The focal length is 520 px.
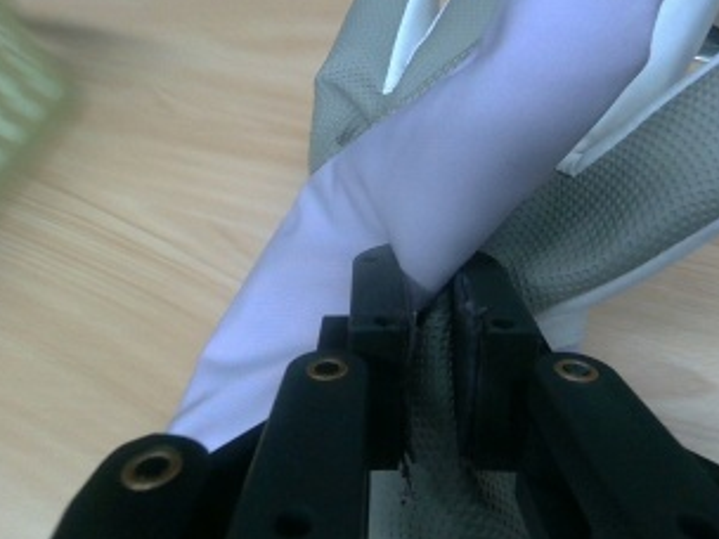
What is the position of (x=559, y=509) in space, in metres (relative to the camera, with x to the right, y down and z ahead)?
(0.025, 0.030, 0.063)

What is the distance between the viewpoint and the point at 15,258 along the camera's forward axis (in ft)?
0.78

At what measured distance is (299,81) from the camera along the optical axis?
0.26 metres

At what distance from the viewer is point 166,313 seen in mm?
209

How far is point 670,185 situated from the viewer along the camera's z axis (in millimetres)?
89

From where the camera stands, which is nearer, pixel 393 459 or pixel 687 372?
pixel 393 459

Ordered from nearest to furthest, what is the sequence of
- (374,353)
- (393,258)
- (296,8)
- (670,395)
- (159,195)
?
(374,353), (393,258), (670,395), (159,195), (296,8)

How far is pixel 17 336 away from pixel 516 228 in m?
0.21

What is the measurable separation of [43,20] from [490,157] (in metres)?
0.37

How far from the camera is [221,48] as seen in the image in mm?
283

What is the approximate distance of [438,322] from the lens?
3.83 inches

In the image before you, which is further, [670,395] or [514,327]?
[670,395]

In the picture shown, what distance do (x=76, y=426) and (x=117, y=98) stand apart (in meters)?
0.18

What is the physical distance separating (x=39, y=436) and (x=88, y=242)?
85 millimetres

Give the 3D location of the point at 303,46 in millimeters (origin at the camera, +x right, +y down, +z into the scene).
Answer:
(-29, -118, 270)

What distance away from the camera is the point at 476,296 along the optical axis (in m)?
0.08

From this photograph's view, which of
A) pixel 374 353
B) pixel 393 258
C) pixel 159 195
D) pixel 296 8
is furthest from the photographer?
pixel 296 8

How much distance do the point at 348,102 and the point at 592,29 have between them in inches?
3.27

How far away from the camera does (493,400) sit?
7.6 cm

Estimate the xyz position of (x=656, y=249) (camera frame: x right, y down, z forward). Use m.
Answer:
(0.053, -0.004, 0.091)

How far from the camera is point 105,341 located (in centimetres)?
20.8

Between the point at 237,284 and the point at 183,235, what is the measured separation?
0.04 m

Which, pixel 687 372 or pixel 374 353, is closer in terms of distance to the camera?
pixel 374 353
